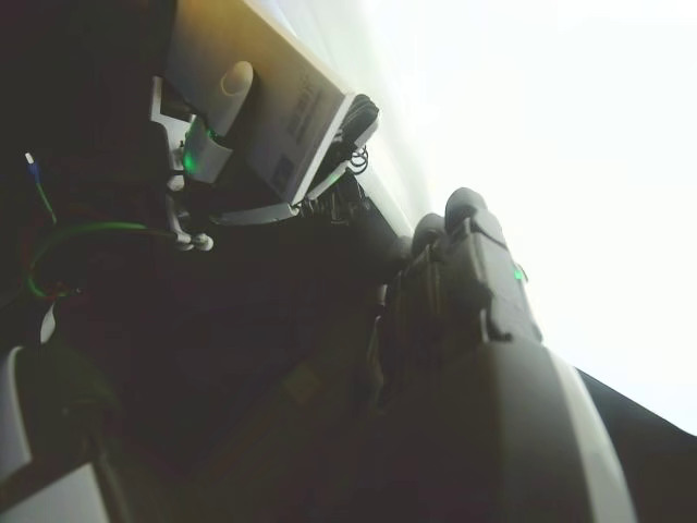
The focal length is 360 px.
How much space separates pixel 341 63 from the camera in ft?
1.36
